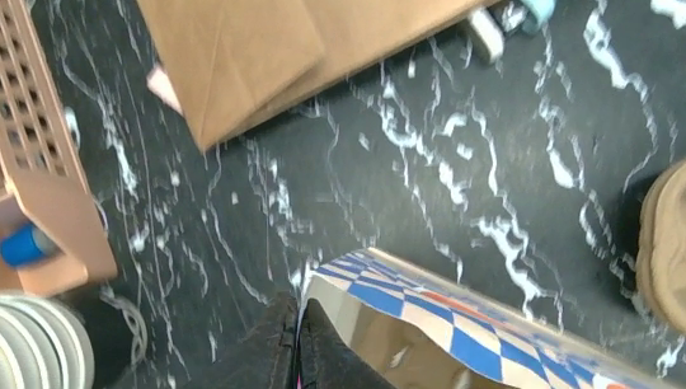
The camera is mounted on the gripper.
Estimate how far the spot at (648, 374) lies from the spot at (28, 341) in the physical scene.
~376 mm
nearer the camera? the spot at (648, 374) or the spot at (28, 341)
the spot at (28, 341)
How distant is the spot at (428, 169) from the spot at (438, 137)?
~23 mm
Less than 200 mm from the camera: is that where the spot at (438, 137) is? Return a boolean.
false
